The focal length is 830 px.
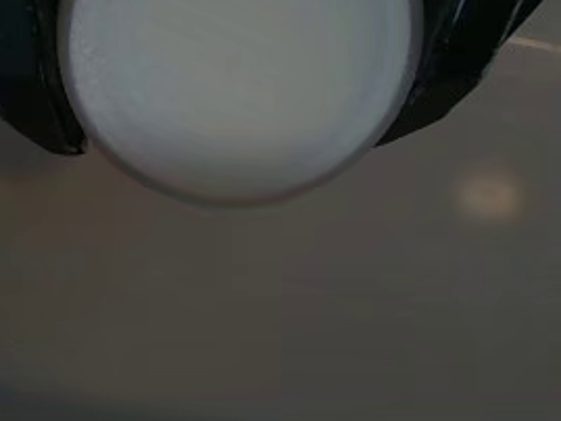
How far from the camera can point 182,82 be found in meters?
0.080

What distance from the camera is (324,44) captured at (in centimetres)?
8.0

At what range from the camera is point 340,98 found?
0.083 meters

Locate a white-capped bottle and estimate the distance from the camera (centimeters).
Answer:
(236,34), 7.9 centimeters

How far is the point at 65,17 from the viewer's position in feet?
0.246

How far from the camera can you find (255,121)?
83 mm

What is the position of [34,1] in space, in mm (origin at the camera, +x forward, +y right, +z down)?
(77, -24, -20)

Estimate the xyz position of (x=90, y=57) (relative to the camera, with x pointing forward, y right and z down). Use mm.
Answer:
(77, -18, -15)

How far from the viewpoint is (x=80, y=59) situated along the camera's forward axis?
0.077 meters

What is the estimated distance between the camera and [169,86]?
0.263 feet

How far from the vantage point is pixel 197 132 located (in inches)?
3.26
